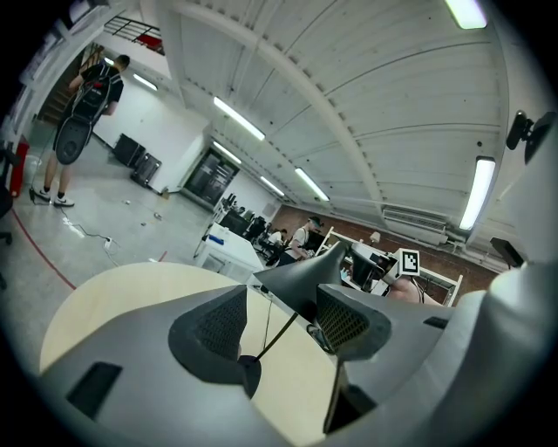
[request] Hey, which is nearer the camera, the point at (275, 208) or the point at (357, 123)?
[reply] It looks like the point at (357, 123) is nearer.
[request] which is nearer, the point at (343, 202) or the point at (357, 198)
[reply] That's the point at (357, 198).
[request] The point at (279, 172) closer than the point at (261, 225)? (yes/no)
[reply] No
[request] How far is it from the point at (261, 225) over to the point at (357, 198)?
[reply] ~2.3m
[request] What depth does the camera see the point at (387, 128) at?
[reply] 1.1m.
